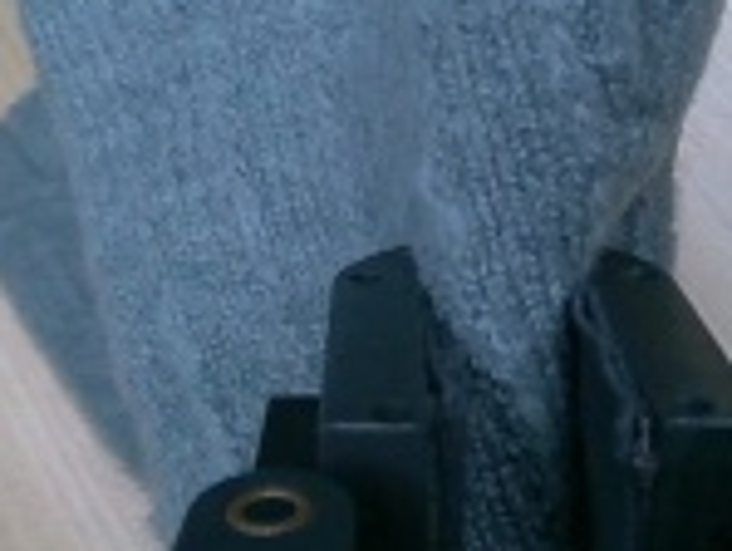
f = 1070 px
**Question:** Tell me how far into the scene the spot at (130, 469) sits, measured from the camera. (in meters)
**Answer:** It's roughly 0.229 m from the lens.

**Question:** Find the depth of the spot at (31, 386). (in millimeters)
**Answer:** The camera is 235 mm from the spot at (31, 386).

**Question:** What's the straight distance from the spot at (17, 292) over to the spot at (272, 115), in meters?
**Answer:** Around 0.147 m, point to point.

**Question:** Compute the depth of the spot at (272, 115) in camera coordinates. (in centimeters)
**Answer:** Approximately 11.0 cm.

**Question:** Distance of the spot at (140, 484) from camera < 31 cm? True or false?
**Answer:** True.

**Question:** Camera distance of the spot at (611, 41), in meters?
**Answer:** 0.088 m or so.

